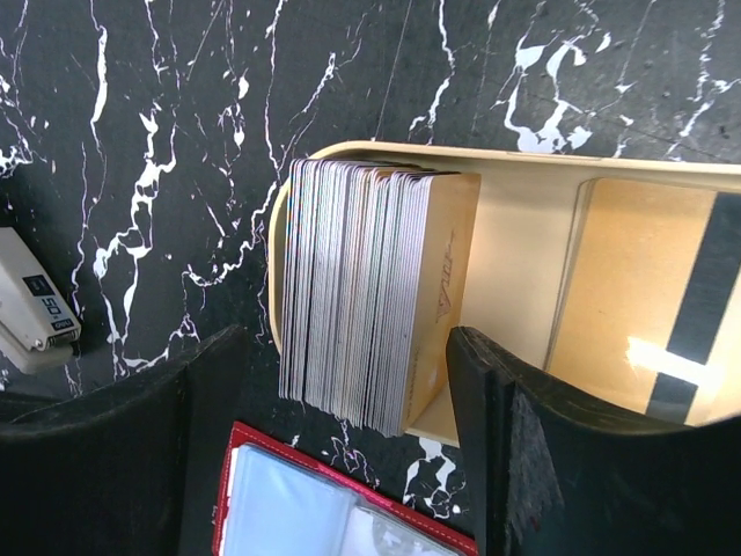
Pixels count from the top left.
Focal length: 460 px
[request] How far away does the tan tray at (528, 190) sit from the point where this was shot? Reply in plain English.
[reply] I'd say 16.7 centimeters.
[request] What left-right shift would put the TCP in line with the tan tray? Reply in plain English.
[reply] Best guess: 6.7 centimeters right.
